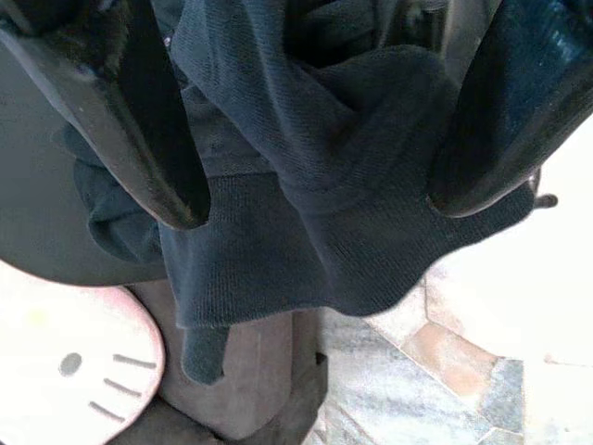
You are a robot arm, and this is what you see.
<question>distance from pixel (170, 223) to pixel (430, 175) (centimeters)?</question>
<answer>7 cm</answer>
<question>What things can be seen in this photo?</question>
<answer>Gripper fingers, a navy garment, a pale cat-face item, dark grey surfaces and stone-patterned flooring.</answer>
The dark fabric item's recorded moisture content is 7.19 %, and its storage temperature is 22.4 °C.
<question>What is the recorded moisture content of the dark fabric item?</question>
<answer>Its recorded moisture content is 7.19 %.</answer>
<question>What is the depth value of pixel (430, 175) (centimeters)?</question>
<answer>10 cm</answer>
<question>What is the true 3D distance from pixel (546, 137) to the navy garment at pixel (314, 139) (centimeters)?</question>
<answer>5 cm</answer>
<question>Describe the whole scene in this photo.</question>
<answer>Two dark gripper fingers reach in from the top, in front of a bunched-up navy garment with ribbed edging. A pale round item with a cat-like face design, showing a dark oval eye and whisker lines, is at the lower left. Irregular stone-patterned flooring shows at the lower right, partly washed out by bright light.</answer>
